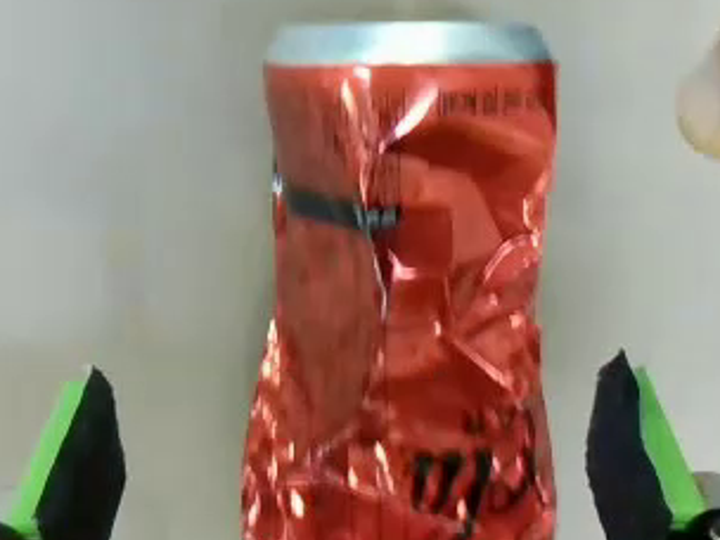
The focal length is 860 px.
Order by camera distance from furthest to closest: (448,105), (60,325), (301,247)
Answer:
(60,325), (301,247), (448,105)

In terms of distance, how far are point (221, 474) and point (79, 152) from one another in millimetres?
75

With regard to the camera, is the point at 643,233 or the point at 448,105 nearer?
the point at 448,105

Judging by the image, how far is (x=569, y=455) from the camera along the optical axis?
19.5cm

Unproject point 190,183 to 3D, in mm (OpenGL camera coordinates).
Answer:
(-34, 17, -168)

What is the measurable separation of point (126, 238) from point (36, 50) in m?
0.04

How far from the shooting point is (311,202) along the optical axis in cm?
13.7

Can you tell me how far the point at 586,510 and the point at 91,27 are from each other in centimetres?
15.7

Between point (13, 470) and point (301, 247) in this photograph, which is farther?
point (13, 470)

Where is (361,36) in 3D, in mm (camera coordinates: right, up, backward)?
(0, 35, -125)

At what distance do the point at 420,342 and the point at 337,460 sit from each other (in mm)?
26

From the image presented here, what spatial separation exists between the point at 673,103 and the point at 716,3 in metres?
0.03

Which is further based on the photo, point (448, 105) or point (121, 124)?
point (121, 124)

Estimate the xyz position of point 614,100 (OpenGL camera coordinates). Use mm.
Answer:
(55, 36, -178)

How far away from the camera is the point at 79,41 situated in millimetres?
158

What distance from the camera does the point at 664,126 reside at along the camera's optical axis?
181mm

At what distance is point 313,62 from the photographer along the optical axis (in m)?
0.13

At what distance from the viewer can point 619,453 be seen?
5.05 inches

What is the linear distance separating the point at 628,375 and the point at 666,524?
0.115 ft

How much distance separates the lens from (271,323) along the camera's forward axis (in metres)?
0.16

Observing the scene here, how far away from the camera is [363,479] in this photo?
5.67 inches

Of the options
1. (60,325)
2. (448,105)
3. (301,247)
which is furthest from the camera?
(60,325)

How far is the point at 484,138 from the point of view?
0.13 m
